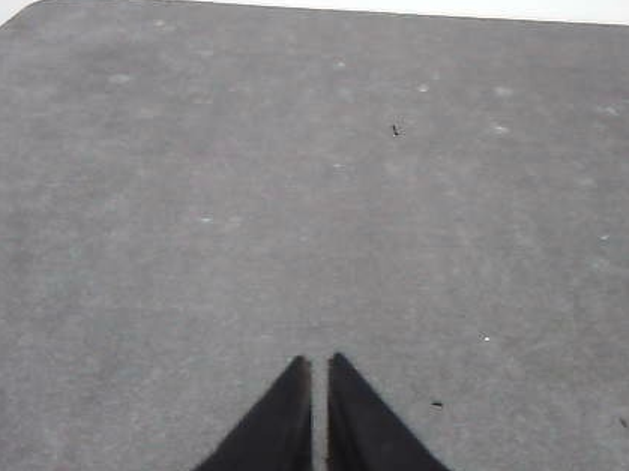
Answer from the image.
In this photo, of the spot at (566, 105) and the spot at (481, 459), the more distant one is the spot at (566, 105).
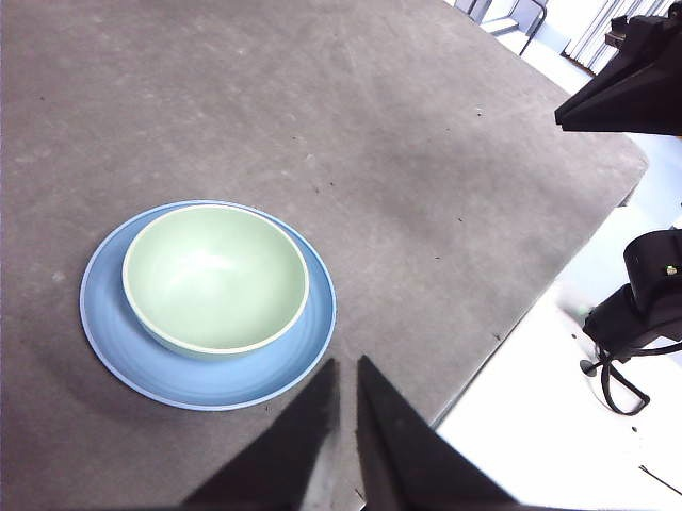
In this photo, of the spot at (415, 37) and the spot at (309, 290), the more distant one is the spot at (415, 37).
